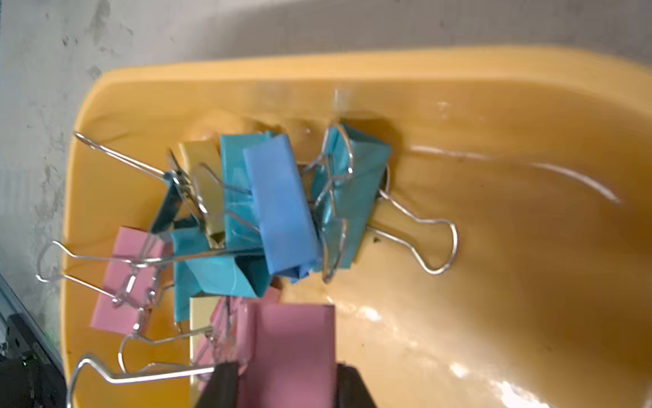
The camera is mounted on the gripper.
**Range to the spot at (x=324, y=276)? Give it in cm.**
Close to 16.0 centimetres.

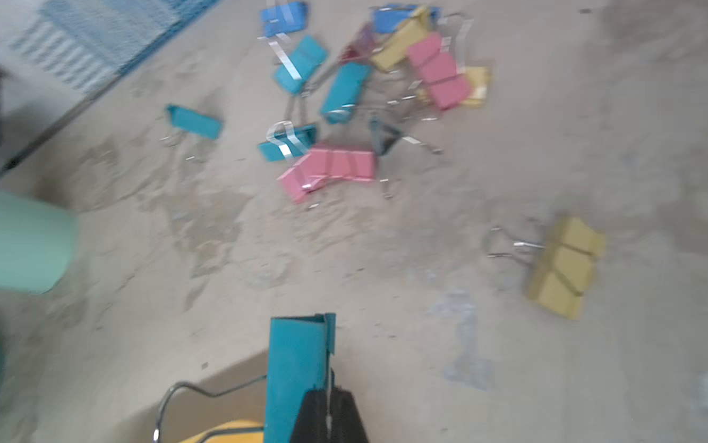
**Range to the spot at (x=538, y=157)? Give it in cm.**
Close to 25.3 centimetres.

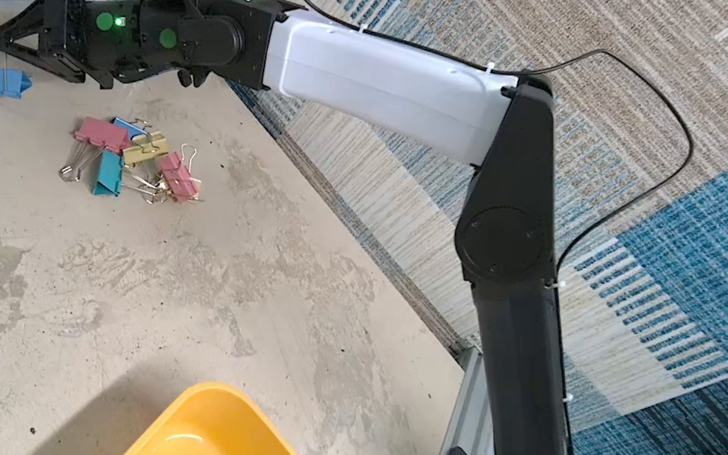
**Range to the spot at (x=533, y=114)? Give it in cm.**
Close to 35.9 centimetres.

